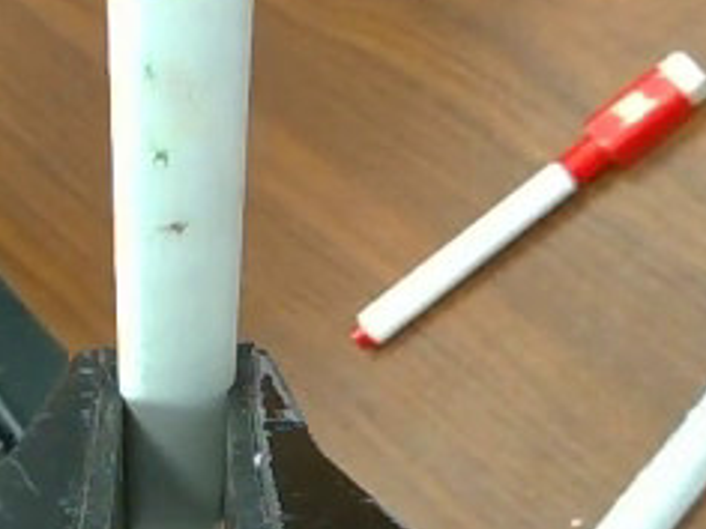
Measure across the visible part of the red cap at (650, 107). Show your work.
Actual size ~ 4.0 cm
Endpoints: (572, 172), (702, 66)
Size in the image = sqrt((702 - 572)**2 + (172 - 66)**2) = 168 px
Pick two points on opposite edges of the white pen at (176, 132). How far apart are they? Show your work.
Actual size ~ 1.2 cm
Endpoints: (112, 132), (243, 132)
Size in the image = 243 - 112 = 131 px
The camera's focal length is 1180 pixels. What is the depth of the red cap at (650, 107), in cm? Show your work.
Distance from the camera = focal length * actual size / size in the image = 1180 * 4.0 / 168 = 28.1 cm
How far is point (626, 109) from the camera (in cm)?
29.4
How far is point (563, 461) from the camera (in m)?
0.287
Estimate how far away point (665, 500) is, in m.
0.264
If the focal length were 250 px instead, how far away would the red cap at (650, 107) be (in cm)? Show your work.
Distance from the camera = focal length * actual size / size in the image = 250 * 4.0 / 168 = 6.0 cm
